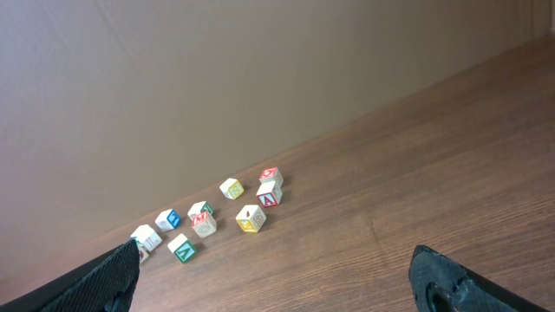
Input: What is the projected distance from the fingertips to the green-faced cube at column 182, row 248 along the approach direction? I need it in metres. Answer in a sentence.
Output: The along-axis distance from the fingertips to the green-faced cube at column 182, row 248 works out to 0.269 metres.
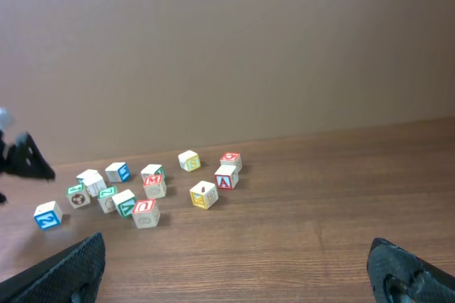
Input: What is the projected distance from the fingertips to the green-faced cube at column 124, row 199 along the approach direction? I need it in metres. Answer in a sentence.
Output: The along-axis distance from the fingertips to the green-faced cube at column 124, row 199 works out to 0.288 metres.
